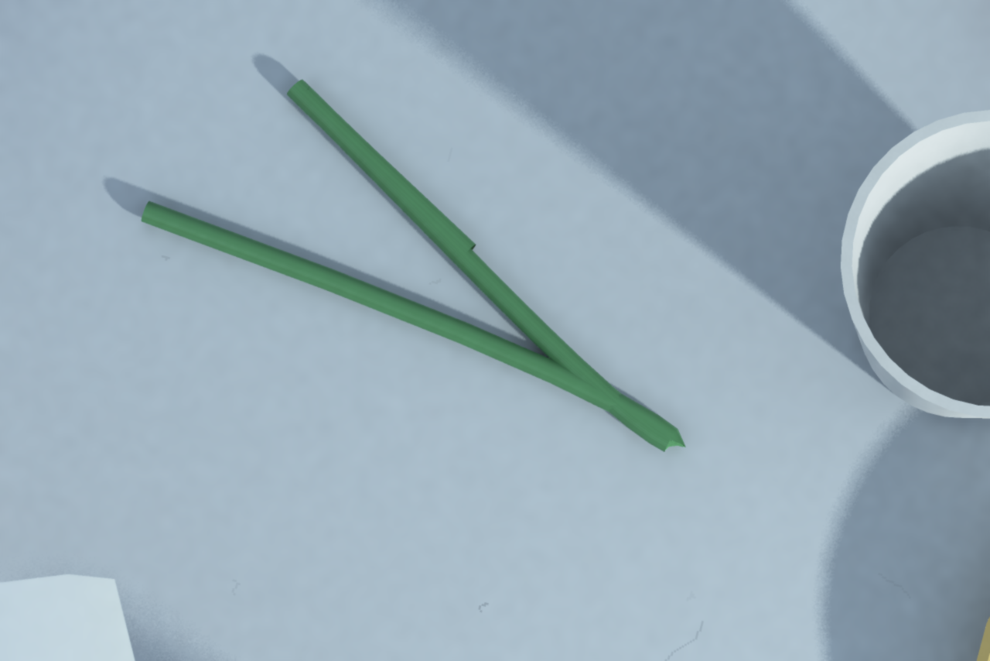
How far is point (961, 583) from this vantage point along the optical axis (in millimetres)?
1141

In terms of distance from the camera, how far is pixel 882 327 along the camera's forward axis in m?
1.148

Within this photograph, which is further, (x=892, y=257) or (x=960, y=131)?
(x=892, y=257)

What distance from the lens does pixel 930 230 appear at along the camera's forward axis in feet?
3.781

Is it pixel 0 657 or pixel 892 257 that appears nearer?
pixel 0 657

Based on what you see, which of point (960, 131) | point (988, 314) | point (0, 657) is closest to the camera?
point (0, 657)

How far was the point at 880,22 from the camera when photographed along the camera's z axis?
3.827 feet

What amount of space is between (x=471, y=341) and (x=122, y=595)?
12.2cm

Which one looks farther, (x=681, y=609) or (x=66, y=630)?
(x=681, y=609)

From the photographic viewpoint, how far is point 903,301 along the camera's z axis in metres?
1.150

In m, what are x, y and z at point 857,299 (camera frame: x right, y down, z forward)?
(0.095, -0.008, 1.062)

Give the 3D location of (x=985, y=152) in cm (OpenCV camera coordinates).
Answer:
(13.3, -4.8, 109.3)

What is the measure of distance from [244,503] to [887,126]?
0.701 ft

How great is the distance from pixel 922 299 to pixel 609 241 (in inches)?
3.56

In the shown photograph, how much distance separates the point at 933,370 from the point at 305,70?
0.199 metres

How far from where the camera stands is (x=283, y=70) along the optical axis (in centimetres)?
116.4

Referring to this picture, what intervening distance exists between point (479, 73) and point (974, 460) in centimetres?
18.0

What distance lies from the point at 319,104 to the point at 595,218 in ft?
0.281

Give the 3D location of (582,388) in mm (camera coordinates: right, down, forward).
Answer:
(25, 16, 1144)

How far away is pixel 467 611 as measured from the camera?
1140 mm

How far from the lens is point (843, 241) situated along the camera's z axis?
1.065 metres

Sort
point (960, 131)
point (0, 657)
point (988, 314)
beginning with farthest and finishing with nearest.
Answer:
point (988, 314) > point (960, 131) > point (0, 657)

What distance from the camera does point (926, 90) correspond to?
3.817 feet
